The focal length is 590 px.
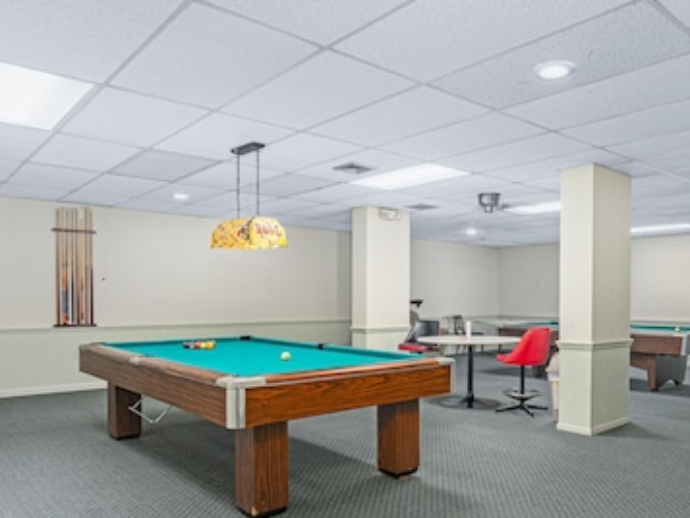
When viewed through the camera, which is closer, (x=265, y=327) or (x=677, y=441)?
(x=677, y=441)

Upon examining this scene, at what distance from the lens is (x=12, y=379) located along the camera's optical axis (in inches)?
287

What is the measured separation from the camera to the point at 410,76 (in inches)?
124

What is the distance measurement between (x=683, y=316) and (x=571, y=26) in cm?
849

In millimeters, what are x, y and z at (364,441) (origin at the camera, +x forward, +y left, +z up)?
(4683, -169, -1490)

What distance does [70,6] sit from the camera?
2.57 metres

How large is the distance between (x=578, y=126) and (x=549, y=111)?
1.38 feet

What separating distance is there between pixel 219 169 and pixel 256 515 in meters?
3.27

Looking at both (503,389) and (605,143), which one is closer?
(605,143)

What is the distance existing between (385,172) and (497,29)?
2976mm

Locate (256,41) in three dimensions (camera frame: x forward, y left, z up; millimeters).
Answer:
(2813, 382, 973)

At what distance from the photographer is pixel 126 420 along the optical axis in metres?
5.04

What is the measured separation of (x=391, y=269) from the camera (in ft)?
24.5

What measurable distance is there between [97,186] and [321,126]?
340 centimetres

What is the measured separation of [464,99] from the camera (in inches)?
135

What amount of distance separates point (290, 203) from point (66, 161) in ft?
8.51

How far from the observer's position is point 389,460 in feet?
12.4

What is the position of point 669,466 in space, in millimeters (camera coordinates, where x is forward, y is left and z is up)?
(3775, -2286, -1460)

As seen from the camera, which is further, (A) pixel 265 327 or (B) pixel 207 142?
(A) pixel 265 327

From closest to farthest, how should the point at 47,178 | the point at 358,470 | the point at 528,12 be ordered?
the point at 528,12 → the point at 358,470 → the point at 47,178

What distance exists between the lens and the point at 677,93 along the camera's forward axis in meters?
3.17

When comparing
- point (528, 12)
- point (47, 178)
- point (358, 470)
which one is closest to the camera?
point (528, 12)

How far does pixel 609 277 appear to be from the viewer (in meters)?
5.00
